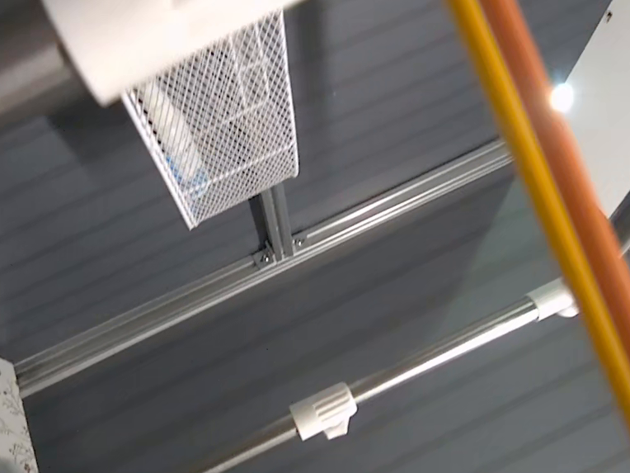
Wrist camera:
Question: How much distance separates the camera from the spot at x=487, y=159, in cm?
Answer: 91.9 centimetres

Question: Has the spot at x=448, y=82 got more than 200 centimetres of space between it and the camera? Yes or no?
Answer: no

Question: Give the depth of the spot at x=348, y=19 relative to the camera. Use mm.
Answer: 549 millimetres

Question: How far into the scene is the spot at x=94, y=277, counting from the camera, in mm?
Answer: 715 millimetres

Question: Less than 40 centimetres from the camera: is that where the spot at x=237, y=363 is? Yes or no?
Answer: no

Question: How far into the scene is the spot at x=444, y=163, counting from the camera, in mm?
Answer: 911 millimetres

